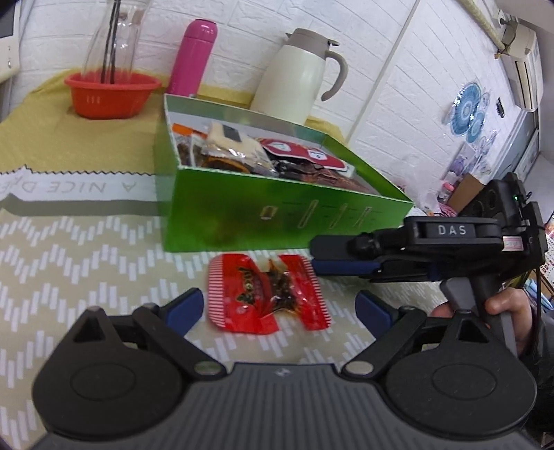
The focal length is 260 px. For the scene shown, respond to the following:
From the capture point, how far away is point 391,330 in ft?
0.252

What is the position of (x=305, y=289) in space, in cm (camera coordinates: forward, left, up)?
(19.0, -1.5, -4.4)

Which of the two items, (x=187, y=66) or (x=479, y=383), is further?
(x=187, y=66)

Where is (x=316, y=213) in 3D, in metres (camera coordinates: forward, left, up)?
(0.217, -0.026, 0.014)

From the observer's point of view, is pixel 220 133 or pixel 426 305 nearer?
pixel 220 133

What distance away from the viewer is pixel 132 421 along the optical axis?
0.119ft

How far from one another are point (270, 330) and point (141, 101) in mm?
396

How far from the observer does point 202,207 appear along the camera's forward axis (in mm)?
162

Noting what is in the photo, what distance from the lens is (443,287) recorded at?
0.180m

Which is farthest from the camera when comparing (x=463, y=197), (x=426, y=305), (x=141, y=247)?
(x=463, y=197)

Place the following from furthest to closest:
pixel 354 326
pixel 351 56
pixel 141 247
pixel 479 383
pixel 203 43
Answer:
pixel 351 56 > pixel 203 43 > pixel 354 326 > pixel 141 247 > pixel 479 383

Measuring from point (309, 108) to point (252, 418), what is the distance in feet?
1.902

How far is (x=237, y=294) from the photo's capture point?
0.162 metres

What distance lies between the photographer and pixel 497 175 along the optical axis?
1.764 meters

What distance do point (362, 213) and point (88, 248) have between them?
0.243 metres

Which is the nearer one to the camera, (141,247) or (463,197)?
(141,247)

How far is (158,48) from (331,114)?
504mm

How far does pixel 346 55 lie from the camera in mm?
579

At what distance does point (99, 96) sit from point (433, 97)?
1.087m

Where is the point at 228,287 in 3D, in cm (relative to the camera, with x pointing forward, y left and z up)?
(16.4, 3.8, -3.8)

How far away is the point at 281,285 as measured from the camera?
0.589 ft

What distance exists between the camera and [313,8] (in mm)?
452

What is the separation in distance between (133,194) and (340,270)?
195mm
